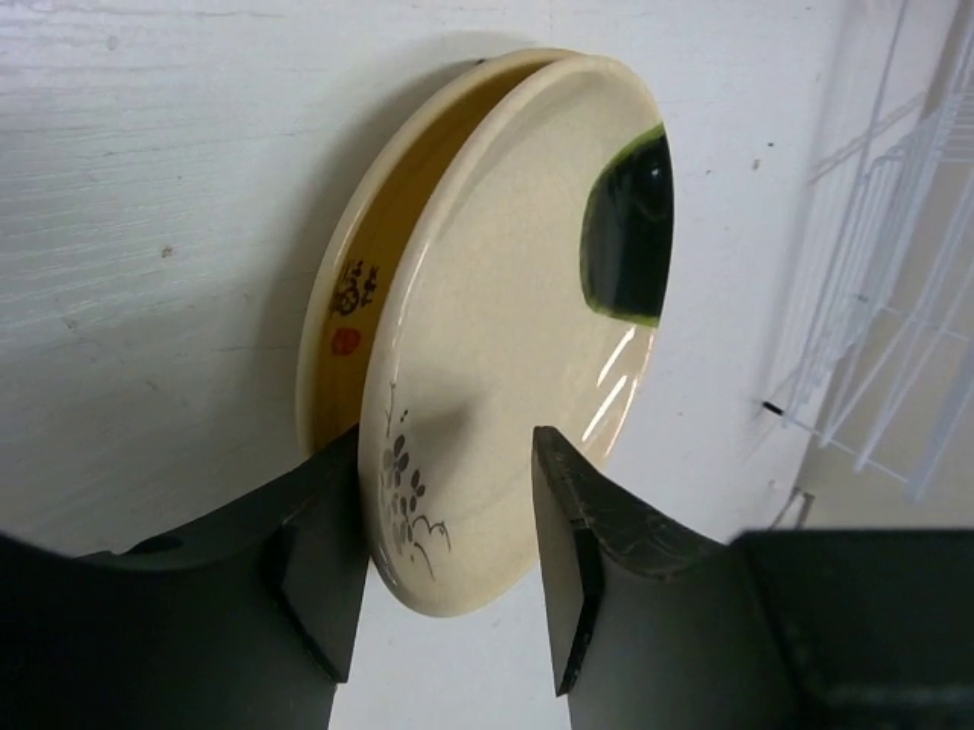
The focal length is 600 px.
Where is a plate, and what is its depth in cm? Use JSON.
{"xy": [498, 342], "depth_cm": 17.4}
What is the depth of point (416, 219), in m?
0.13
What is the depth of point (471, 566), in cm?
17.4
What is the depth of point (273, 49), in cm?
11.0
